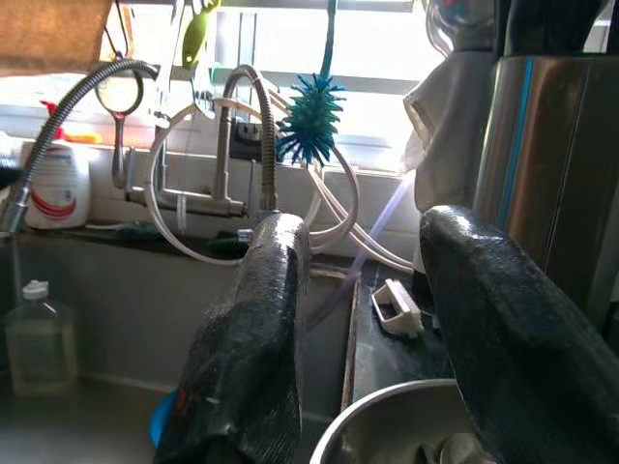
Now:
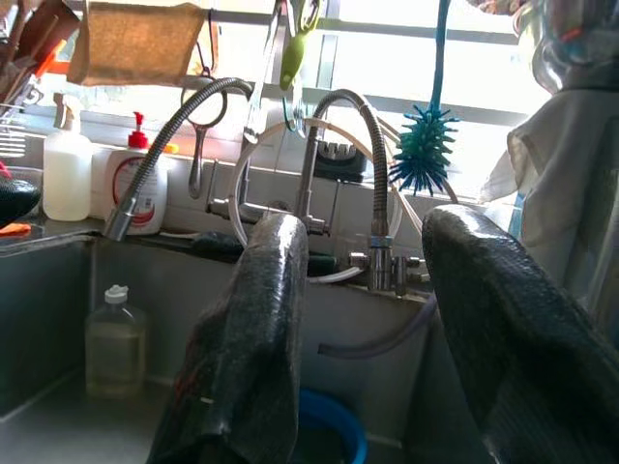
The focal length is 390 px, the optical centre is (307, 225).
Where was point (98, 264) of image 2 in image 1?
[21, 261]
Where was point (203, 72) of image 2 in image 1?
[116, 57]
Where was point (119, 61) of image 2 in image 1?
[29, 49]
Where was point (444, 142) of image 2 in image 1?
[332, 111]
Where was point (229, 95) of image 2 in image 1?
[144, 80]
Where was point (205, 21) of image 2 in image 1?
[113, 3]
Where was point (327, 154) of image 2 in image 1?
[246, 135]
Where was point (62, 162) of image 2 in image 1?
out of view
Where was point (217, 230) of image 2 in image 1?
[142, 219]
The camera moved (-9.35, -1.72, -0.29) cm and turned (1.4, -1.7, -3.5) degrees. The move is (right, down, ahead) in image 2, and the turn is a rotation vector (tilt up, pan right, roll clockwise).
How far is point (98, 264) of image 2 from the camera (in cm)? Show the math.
Same point in image 1: (21, 261)
Lens distortion: small
Corrected for the turn = (21, 261) rotated by (-1.4, 1.7, 3.5) degrees = (36, 253)
Parallax in x = 36 - 98 = -62 px
Pixels from centre = 36 - 307 = -271 px
Depth = (focal length * move right - pixels from centre * move ahead) / parallax = (390 * (-9.35) - (-271) * (-0.29)) / (-62) = (-3646.5 - 78.59) / (-62) = -3725.09 / (-62) = 60.1 cm
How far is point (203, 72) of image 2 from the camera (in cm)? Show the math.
Same point in image 1: (116, 57)
Lens distortion: small
Corrected for the turn = (116, 57) rotated by (-1.4, 1.7, 3.5) degrees = (142, 60)
Parallax in x = 142 - 203 = -61 px
Pixels from centre = 142 - 307 = -165 px
Depth = (focal length * move right - pixels from centre * move ahead) / parallax = (390 * (-9.35) - (-165) * (-0.29)) / (-61) = (-3646.5 - 47.85) / (-61) = -3694.35 / (-61) = 60.6 cm
